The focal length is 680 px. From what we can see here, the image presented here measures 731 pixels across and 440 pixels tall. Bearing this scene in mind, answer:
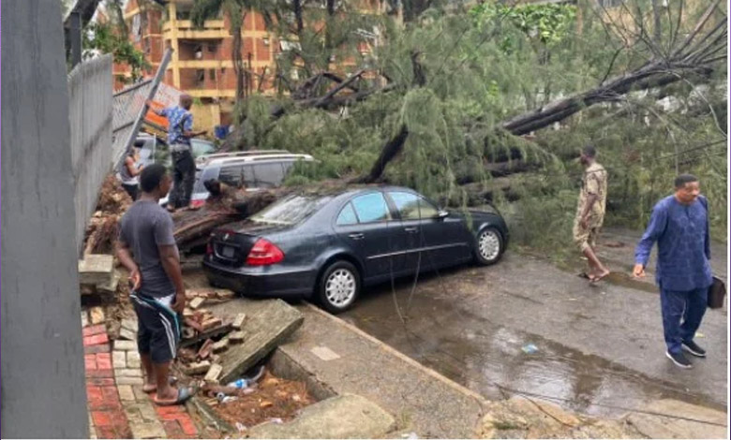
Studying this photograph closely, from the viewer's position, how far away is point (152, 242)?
4773 mm

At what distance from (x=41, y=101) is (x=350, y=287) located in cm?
610

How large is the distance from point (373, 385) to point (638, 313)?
3912 millimetres

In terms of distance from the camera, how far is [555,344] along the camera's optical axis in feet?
23.3

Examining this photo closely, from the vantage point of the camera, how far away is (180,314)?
4.97 meters

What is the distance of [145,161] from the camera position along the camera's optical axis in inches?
525

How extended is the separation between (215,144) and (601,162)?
32.3 feet

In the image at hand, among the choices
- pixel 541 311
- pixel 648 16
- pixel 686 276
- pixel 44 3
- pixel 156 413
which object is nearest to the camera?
pixel 44 3

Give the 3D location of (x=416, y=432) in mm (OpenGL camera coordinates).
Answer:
(361, -1502, -4840)

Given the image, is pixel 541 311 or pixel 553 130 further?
pixel 553 130

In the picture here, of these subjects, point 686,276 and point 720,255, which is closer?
point 686,276

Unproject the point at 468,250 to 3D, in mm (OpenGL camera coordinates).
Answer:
(1475, -438, -9828)

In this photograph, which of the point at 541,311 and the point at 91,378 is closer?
the point at 91,378

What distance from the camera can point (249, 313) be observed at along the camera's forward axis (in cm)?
763

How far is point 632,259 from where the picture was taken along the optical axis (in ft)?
35.5

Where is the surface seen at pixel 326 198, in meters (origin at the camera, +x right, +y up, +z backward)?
(-0.50, 0.28, -8.77)

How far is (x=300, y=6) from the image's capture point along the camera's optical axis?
14.7m

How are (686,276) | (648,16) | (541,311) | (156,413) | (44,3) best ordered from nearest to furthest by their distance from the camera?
1. (44,3)
2. (156,413)
3. (686,276)
4. (541,311)
5. (648,16)

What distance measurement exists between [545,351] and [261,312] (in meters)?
3.00

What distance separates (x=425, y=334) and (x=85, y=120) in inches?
165

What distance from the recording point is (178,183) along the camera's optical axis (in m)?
10.3

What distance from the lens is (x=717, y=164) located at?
9.16 m

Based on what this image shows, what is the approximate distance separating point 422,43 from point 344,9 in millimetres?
6084
